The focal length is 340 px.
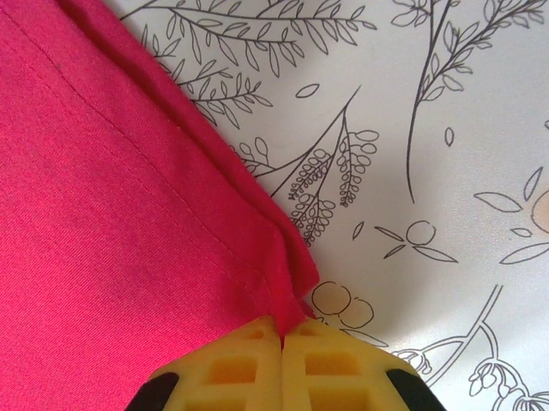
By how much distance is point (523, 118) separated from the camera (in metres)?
0.07

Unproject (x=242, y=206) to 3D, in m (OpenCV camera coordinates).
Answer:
(-0.009, 0.000, 0.088)

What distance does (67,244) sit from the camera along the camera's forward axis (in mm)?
99

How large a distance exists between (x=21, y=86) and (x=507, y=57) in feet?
0.38

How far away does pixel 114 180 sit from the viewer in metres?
0.09

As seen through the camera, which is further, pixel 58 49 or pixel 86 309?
pixel 86 309

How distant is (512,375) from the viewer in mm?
86

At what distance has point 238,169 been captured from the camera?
0.281 feet

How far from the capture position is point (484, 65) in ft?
0.23

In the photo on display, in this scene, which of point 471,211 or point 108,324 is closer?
point 471,211

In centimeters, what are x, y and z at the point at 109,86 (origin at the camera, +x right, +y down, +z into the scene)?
(-4.3, -3.0, 8.4)

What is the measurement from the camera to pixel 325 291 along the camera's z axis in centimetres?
9.1

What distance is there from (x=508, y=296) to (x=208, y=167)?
81mm

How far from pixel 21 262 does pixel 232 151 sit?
7.7cm

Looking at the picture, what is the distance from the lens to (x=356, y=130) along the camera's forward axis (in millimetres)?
78

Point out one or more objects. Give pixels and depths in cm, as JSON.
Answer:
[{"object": "red-pink t-shirt", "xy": [103, 222], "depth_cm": 9.5}]

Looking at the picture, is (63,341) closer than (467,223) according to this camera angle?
No
